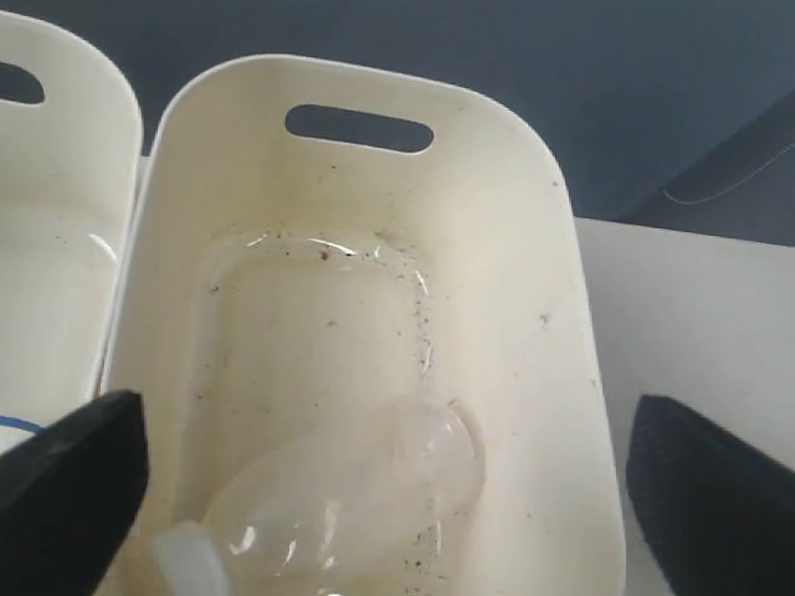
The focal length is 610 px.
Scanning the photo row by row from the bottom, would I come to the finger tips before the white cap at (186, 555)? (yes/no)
No

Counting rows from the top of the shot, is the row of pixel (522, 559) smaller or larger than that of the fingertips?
Larger

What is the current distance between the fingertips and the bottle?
~0.228 metres

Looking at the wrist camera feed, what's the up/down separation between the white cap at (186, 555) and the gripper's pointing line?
0.142 metres down

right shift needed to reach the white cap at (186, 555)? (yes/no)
No

